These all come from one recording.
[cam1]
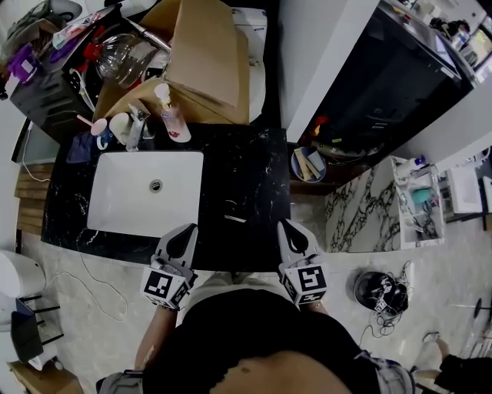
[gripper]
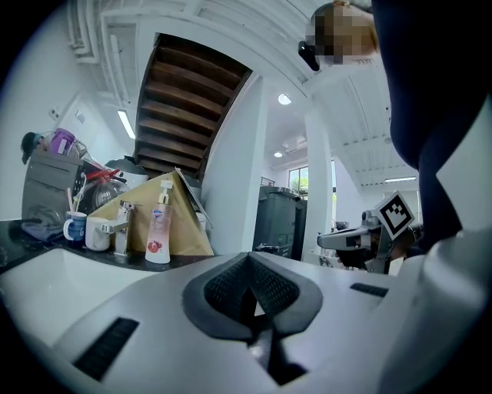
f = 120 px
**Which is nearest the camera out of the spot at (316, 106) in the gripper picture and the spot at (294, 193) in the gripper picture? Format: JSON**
{"estimate": "spot at (294, 193) in the gripper picture"}

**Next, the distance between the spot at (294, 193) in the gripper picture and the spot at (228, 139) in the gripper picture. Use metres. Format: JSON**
{"estimate_m": 1.12}

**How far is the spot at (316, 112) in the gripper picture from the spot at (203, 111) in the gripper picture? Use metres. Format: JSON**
{"estimate_m": 1.60}

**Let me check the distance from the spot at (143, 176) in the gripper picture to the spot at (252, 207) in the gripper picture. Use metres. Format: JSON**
{"estimate_m": 1.22}

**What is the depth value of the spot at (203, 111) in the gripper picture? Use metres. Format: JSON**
{"estimate_m": 1.39}

